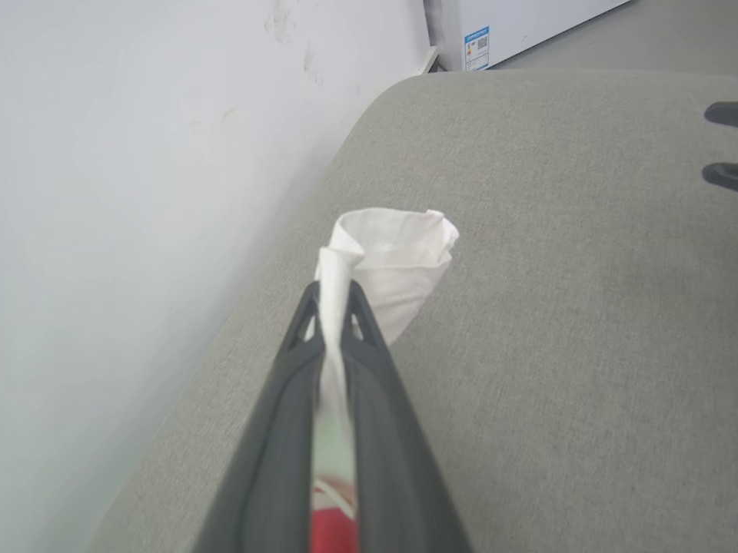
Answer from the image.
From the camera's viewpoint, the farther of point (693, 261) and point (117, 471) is point (117, 471).
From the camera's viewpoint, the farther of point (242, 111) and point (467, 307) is point (242, 111).
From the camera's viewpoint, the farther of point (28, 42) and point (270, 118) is point (270, 118).
